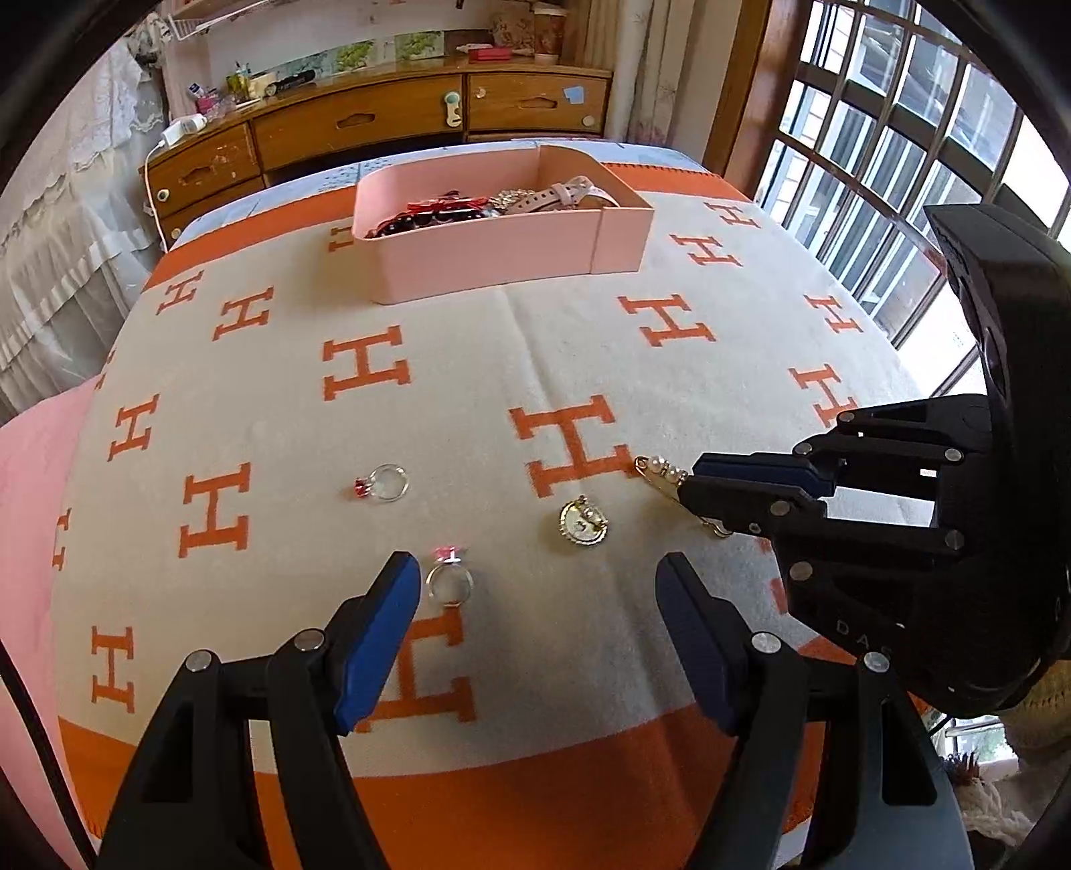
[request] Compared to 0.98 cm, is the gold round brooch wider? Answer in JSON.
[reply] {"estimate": true}
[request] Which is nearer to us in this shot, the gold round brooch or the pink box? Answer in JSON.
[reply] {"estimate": "gold round brooch"}
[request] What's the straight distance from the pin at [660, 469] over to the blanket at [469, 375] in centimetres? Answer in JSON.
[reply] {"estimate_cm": 10.0}
